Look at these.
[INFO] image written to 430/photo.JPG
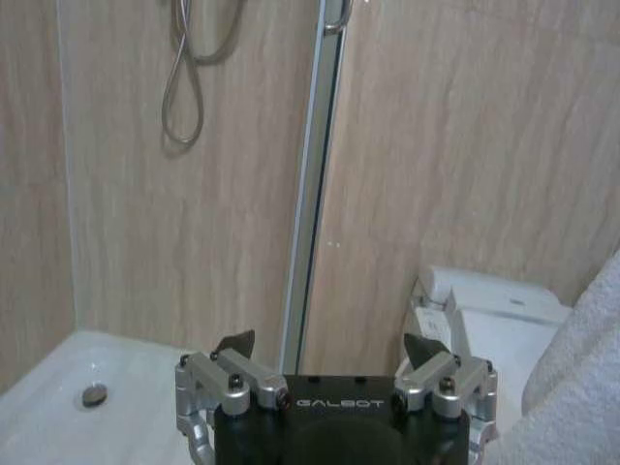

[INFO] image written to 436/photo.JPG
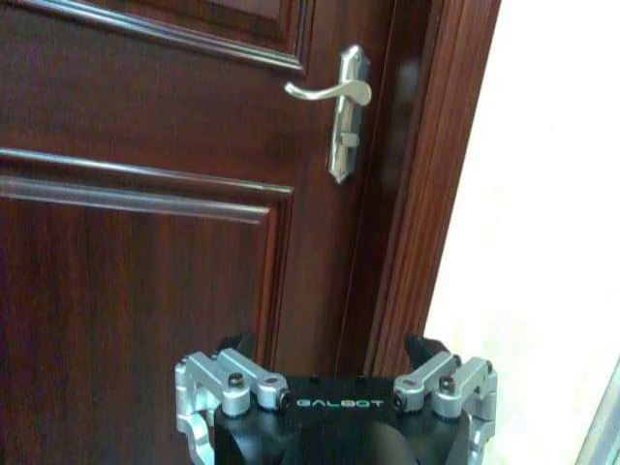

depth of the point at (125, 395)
0.527 m.
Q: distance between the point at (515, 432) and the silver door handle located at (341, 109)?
0.602 m.
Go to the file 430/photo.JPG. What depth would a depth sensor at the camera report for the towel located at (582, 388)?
0.289 m.
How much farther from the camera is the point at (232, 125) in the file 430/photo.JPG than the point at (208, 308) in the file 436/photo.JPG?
0.534 m.
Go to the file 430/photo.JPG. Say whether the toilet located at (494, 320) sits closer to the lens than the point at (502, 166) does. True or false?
True.
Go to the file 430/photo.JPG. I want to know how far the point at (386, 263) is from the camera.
1.156 m.
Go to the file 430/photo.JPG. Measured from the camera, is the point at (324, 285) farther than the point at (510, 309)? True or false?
True.
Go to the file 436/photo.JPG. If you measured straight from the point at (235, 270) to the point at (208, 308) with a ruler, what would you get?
0.067 m.
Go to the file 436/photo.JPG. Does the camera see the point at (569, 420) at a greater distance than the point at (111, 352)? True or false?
True.
